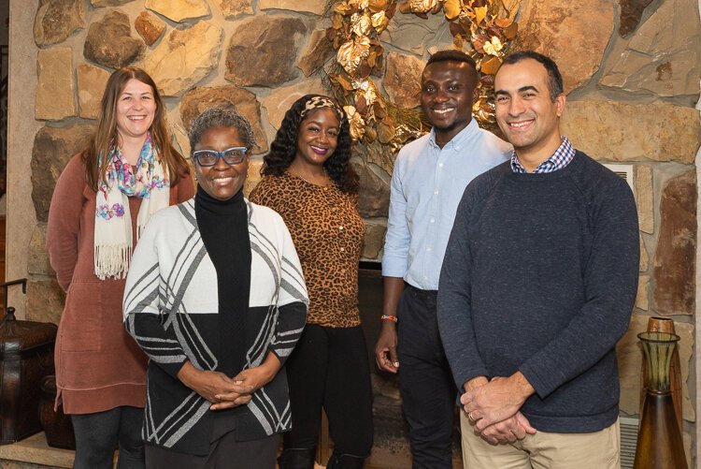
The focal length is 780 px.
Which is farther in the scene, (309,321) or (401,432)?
(401,432)

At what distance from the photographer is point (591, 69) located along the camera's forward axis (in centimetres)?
265

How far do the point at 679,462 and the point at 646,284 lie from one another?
0.59 meters

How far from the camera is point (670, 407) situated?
2.41m

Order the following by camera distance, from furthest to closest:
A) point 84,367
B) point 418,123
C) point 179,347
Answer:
point 418,123 > point 84,367 > point 179,347

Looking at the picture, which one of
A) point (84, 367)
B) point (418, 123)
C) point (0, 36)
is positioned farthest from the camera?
point (0, 36)

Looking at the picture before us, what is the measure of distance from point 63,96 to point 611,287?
101 inches

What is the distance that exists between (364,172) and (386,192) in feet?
0.37

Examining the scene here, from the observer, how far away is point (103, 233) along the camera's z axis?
2.30 meters

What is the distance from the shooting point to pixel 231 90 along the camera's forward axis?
3.14 m

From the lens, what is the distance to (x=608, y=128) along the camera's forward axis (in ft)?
8.68

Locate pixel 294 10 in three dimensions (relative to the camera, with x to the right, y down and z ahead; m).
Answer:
(-0.22, -0.87, 3.06)

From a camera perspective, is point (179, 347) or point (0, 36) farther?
point (0, 36)

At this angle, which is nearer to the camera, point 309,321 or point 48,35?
point 309,321

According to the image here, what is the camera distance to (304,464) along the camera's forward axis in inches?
96.0

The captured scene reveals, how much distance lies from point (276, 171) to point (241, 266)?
28.0 inches

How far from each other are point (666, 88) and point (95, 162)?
183cm

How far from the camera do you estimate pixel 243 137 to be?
196 cm

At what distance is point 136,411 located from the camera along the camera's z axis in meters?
2.34

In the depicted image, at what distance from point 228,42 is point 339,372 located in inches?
57.9

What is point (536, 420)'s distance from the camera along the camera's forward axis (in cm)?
167

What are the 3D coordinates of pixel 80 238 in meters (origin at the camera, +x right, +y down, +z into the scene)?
(-0.81, 0.01, 2.36)

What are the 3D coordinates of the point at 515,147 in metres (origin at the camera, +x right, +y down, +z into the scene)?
(0.38, -0.20, 1.79)
